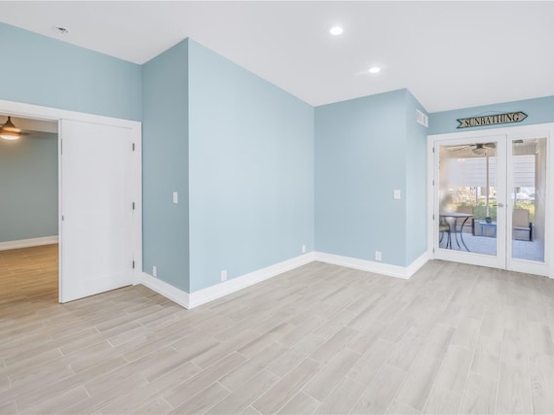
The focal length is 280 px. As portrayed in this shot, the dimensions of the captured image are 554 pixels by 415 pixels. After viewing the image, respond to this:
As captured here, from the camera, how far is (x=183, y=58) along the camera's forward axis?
3.09 meters

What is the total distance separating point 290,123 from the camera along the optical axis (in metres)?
4.68

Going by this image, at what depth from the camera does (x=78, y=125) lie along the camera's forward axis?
10.9 ft

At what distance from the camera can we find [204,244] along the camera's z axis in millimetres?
3282

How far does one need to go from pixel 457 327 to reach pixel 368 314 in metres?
0.85

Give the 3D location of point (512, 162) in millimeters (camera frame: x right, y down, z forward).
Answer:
(3983, -756, 4673)

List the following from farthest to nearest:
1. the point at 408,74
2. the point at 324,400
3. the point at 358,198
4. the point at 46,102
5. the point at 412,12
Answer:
the point at 358,198 → the point at 408,74 → the point at 46,102 → the point at 412,12 → the point at 324,400

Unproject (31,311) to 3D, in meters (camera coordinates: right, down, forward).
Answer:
(-2.68, 1.14, 3.08)

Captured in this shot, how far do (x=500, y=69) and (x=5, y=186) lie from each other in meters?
9.33

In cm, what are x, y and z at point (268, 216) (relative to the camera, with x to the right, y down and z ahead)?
(-13, 13, 424)

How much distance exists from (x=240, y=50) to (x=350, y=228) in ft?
10.5

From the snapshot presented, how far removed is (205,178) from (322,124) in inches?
110

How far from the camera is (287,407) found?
1.75m

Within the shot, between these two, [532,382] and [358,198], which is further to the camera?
[358,198]

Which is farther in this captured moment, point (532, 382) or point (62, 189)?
point (62, 189)

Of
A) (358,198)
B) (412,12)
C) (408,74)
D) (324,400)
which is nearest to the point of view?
(324,400)

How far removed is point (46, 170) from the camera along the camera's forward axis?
6817mm

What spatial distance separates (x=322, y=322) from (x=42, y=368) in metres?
2.37

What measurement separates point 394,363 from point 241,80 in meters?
3.55

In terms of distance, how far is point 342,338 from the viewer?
2565 mm

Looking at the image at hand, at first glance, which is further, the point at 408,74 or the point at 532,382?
the point at 408,74

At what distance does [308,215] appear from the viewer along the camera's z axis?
5184mm

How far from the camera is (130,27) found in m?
2.84
